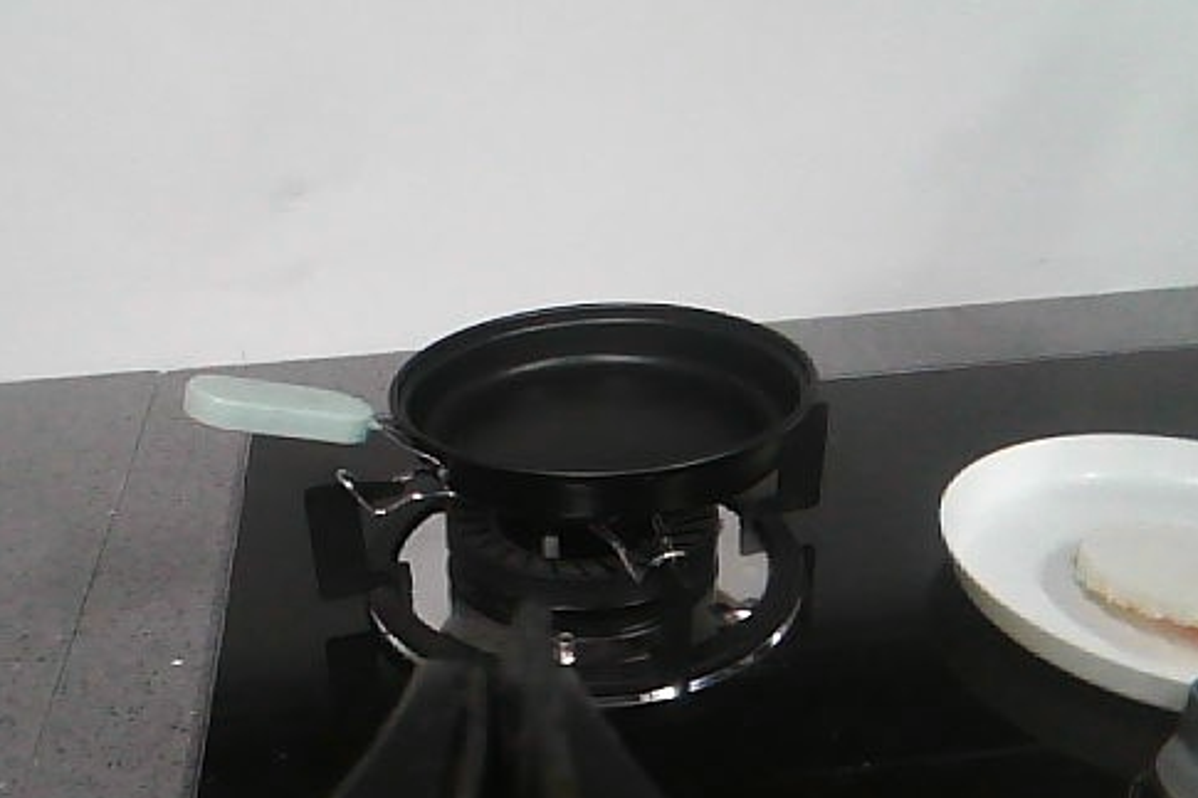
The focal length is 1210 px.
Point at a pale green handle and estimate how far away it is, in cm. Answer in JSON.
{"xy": [228, 403], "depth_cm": 40.0}
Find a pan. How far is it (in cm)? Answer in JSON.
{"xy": [601, 411], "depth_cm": 51.6}
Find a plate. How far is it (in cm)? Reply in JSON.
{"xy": [1018, 510], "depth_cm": 52.2}
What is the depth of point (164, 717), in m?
0.45
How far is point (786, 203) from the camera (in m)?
0.73
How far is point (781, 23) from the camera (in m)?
0.68
